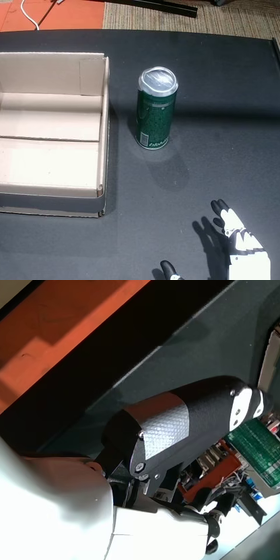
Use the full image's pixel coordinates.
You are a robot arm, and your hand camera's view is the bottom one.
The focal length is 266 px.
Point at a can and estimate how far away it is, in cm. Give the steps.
Pixel: (267, 455)
Endpoints: (250, 464), (277, 438)
Apparent size = √((277 - 250)² + (464 - 438)²) = 37 px
Physical size ≈ 5.1 cm
Depth = focal length · physical size / apparent size = 266 · 5.1 / 37 = 36.7 cm
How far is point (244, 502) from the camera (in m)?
2.326
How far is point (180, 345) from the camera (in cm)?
17.5
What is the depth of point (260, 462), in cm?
35.1
